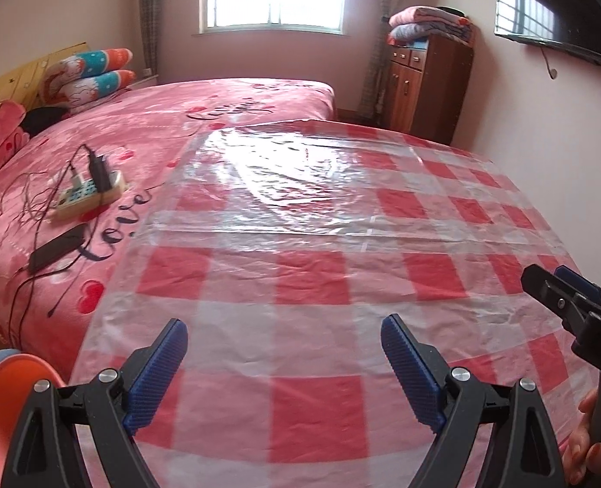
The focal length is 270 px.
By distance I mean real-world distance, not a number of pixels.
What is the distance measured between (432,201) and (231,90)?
3.991 ft

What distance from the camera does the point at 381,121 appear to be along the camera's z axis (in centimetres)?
215.5

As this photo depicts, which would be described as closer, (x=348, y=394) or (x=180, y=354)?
(x=180, y=354)

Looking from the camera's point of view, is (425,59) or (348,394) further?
(425,59)

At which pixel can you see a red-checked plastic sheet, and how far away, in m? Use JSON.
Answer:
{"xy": [318, 268], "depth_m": 0.217}

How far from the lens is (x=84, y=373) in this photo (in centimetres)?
12.6

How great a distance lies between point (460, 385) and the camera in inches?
2.49

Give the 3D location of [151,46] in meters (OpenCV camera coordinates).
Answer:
(-1.514, -2.086, 1.870)

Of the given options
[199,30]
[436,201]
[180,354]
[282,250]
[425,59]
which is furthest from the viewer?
[199,30]

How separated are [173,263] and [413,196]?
284mm

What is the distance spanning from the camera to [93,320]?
16.6cm

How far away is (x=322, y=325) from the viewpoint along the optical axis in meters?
0.179

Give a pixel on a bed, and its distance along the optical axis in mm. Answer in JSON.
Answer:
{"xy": [184, 111], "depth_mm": 837}

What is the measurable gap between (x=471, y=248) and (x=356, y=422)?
0.221 metres

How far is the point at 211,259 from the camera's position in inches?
8.49

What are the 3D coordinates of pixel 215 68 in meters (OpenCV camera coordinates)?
(-0.834, -1.791, 2.169)

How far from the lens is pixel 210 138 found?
409 mm

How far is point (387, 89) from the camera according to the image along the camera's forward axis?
6.447ft

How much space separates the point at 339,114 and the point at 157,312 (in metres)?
2.654
